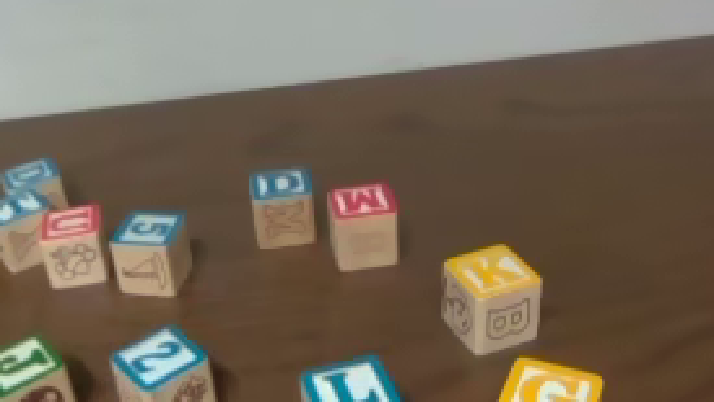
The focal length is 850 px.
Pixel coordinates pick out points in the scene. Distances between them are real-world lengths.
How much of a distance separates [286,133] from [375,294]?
0.188 meters

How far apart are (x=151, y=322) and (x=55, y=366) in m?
0.075

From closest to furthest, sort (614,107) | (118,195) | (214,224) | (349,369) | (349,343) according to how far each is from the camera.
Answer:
(349,369), (349,343), (214,224), (118,195), (614,107)

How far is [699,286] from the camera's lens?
15.80 inches

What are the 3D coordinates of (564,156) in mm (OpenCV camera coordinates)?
(117, -25, 511)

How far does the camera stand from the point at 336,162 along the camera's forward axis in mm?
519

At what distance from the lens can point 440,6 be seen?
617 mm

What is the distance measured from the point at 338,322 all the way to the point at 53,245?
5.78 inches

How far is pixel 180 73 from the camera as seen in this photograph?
0.610 m

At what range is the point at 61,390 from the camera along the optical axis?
0.321m

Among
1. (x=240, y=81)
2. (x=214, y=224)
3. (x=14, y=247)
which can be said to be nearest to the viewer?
(x=14, y=247)

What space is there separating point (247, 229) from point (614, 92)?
0.897 feet

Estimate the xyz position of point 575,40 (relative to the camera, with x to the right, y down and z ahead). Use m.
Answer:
(0.154, -0.116, 0.647)

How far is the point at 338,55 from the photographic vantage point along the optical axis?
2.045 feet

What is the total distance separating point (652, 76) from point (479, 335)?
316 mm

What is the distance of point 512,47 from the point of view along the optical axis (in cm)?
64.2

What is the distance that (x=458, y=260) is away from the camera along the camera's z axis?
370 mm

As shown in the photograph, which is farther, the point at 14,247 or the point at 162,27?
the point at 162,27

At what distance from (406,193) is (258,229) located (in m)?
0.095

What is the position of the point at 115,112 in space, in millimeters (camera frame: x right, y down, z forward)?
(-177, -65, 600)

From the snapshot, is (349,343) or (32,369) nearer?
(32,369)

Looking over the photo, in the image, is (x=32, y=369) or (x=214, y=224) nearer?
(x=32, y=369)

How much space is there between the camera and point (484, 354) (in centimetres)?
36.4
